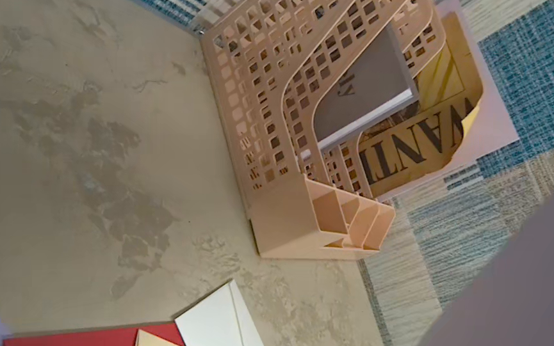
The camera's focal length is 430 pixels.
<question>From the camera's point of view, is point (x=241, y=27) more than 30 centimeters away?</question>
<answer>Yes.</answer>
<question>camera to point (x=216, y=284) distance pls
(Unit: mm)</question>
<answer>446 millimeters.</answer>
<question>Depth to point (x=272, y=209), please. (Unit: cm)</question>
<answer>53.3 centimeters.</answer>
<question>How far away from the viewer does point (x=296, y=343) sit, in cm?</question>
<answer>51.7 centimeters.</answer>
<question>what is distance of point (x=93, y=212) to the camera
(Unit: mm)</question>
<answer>359 millimeters.</answer>
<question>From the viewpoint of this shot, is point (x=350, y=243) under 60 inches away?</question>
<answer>Yes.</answer>
